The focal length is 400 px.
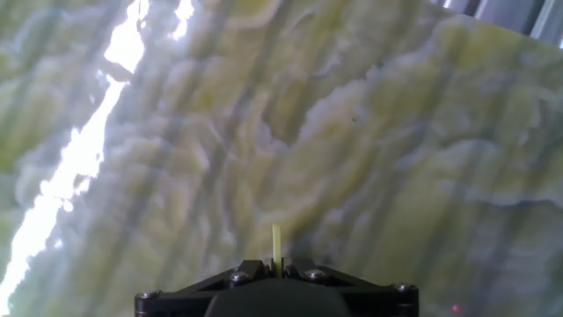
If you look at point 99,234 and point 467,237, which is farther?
point 99,234

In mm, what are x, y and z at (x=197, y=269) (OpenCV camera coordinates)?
(-60, 80, 277)

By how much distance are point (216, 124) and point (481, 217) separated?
0.613ft

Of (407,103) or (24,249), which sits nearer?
(407,103)

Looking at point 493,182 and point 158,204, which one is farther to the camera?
point 158,204

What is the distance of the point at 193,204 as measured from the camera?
27.9cm

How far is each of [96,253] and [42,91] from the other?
125 mm

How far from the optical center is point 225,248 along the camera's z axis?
0.904 feet

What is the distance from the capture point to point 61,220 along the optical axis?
289mm

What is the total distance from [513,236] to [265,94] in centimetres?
18.7

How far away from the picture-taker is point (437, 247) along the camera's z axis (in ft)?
0.855

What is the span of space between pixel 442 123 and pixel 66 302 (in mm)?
290

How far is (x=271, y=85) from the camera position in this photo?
10.87 inches

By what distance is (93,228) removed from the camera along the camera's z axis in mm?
286

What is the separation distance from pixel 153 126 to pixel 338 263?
0.161 m

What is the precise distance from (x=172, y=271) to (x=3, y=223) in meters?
0.133

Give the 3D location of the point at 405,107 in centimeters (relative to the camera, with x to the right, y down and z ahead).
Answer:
(8.1, -3.1, 26.5)

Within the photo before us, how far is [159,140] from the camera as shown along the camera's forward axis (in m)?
0.283

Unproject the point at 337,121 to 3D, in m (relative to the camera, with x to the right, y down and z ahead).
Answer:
(0.036, -0.022, 0.270)

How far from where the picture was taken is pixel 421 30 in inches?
10.47

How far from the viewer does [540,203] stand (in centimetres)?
25.5
